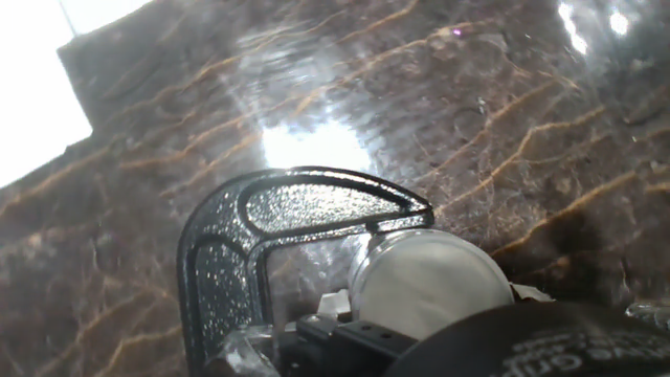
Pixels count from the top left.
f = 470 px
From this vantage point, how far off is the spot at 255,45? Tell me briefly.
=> The camera is 272 millimetres from the spot at 255,45.
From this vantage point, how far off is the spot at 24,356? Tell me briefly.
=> The camera is 265 millimetres from the spot at 24,356.
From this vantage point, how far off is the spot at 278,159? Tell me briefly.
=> The camera is 269 millimetres from the spot at 278,159.
